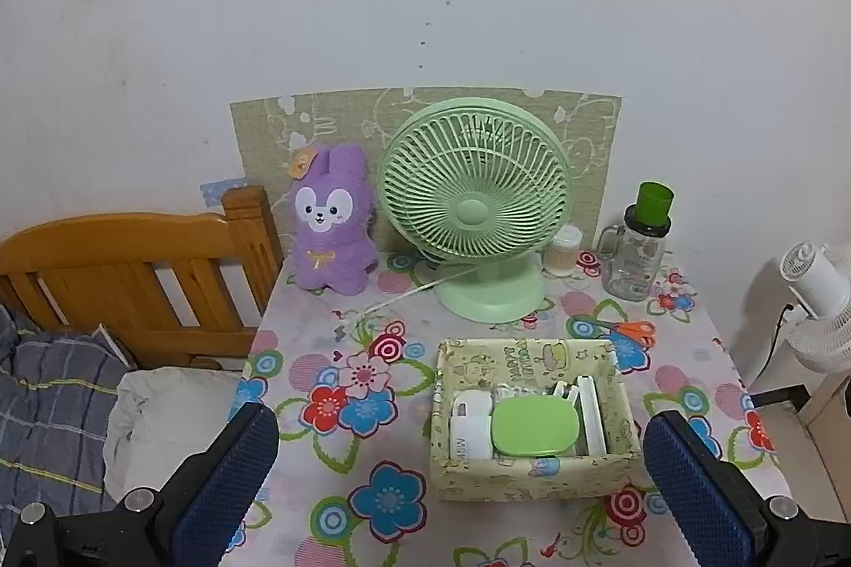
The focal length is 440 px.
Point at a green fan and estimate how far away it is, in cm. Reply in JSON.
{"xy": [474, 185], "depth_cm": 44.4}
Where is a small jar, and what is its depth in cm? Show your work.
Location: (562, 253)
Edge pixels: (555, 275), (568, 225)
Apparent span = √((568 - 555)² + (275 - 225)²) = 52 px
True span ≈ 8.7 cm
Distance = focal length × true span / apparent span = 440 × 8.7 / 52 = 73.6 cm
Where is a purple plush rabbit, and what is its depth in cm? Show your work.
Location: (335, 250)
Edge pixels: (331, 148), (335, 291)
Apparent span = √((335 - 331)² + (291 - 148)²) = 143 px
True span ≈ 21.7 cm
Distance = focal length × true span / apparent span = 440 × 21.7 / 143 = 66.8 cm
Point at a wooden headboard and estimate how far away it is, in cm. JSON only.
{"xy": [95, 263], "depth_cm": 68.4}
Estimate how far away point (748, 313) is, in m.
0.933
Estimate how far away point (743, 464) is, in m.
0.439
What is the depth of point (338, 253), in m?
0.632
